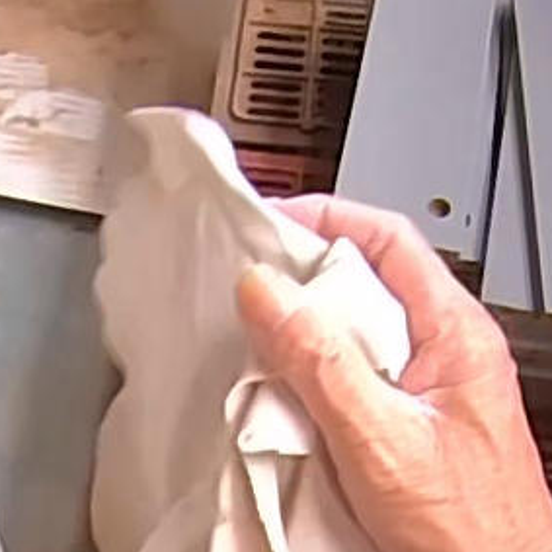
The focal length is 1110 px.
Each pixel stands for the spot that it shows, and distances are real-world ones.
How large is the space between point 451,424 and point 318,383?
4.2cm

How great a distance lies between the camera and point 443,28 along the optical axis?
2.412ft

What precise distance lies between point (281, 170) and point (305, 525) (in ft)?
1.616

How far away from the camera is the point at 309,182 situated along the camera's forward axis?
0.799 m

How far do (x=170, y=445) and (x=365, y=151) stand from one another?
0.337 m

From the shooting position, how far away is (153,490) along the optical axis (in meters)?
0.404

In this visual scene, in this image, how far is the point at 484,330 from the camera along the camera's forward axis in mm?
339

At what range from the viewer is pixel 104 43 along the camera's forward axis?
1141 millimetres

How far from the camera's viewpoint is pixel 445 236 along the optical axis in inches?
26.18

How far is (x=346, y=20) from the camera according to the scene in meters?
0.882

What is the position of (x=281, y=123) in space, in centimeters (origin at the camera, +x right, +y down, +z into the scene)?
(0.5, -11.4, 83.2)

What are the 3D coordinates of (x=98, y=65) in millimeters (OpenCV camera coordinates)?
(-178, -212, 1129)

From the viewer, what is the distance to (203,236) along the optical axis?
37.1cm

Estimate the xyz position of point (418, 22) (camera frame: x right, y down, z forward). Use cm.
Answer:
(9.5, -16.8, 73.6)

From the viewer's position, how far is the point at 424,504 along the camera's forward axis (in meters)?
0.316

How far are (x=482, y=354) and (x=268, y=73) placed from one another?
549 millimetres
